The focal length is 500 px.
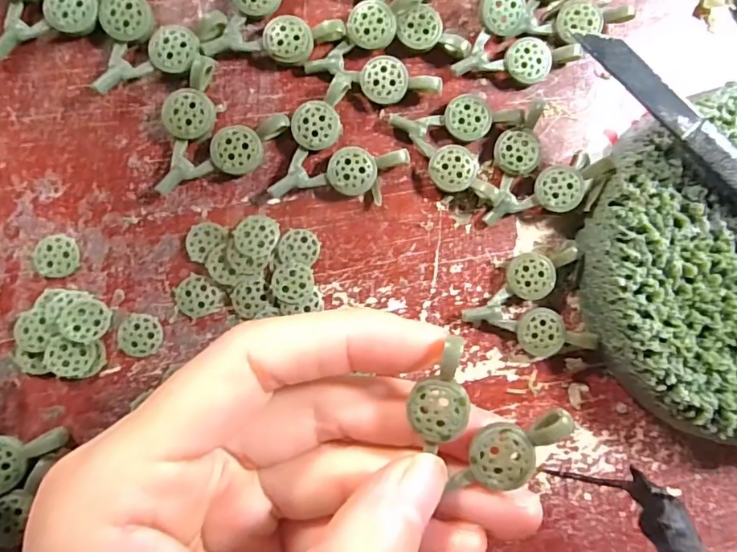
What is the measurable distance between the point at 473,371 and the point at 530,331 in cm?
2.1

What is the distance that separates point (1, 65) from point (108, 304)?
0.073m

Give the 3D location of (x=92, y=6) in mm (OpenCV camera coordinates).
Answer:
(-77, -76, 139)

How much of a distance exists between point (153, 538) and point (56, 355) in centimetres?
6.8

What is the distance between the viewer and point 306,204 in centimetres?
14.9

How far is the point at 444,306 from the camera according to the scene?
15.2 centimetres

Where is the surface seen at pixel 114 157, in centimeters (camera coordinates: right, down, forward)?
(-7.2, -3.4, 14.7)

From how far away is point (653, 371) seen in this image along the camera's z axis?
13.5 centimetres

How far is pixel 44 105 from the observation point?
146 millimetres

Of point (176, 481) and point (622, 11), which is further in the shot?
point (622, 11)

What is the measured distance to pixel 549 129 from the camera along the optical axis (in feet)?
0.491

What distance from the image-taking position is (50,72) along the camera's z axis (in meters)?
0.145

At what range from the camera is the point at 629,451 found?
156mm

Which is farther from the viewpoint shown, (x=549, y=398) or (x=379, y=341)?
(x=549, y=398)

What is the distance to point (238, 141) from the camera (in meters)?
0.142

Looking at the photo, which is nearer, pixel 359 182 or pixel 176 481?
pixel 176 481

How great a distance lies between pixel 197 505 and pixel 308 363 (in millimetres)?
35

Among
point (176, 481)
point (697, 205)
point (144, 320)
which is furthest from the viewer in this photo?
point (144, 320)

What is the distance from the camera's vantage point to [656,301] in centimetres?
13.1

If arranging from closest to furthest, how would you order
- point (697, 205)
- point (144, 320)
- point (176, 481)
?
point (176, 481), point (697, 205), point (144, 320)

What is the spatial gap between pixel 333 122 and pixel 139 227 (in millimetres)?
63

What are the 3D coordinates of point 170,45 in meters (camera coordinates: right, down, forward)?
(-0.055, -0.065, 0.140)
